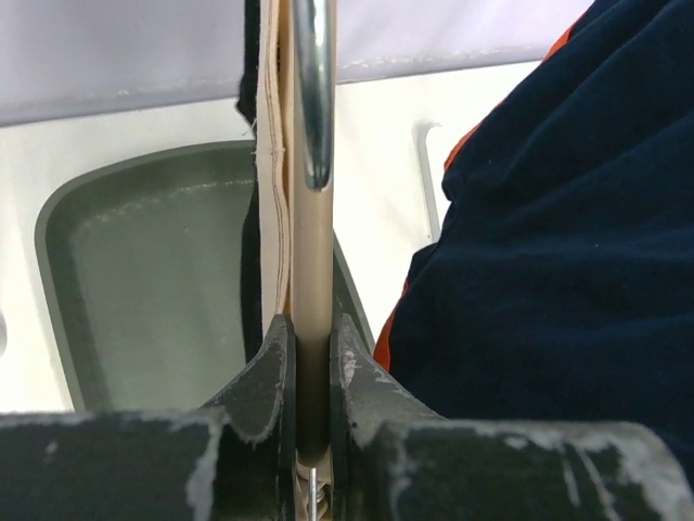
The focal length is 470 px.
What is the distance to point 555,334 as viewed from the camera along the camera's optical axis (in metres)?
0.165

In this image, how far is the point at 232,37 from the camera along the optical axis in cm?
45.1

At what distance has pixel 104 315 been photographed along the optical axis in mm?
432

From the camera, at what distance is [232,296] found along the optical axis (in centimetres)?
47.5

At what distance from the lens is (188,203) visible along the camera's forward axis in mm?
480

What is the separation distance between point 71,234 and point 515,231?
0.402 m

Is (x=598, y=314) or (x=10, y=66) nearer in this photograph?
(x=598, y=314)

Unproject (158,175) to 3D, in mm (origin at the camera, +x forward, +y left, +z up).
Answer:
(445, 183, 83)

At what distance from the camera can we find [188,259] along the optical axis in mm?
469

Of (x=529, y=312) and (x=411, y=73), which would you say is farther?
(x=411, y=73)

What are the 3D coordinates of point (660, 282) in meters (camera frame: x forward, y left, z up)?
(0.143, -0.093, -0.007)

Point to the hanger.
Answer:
(313, 254)

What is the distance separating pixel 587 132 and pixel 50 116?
1.640 feet

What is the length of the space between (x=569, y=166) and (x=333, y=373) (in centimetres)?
15.8

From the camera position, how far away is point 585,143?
0.646ft

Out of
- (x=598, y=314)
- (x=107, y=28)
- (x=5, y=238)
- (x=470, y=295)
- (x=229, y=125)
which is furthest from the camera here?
(x=229, y=125)

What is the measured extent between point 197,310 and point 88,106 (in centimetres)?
24.5

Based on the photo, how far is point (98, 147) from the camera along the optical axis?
467 mm
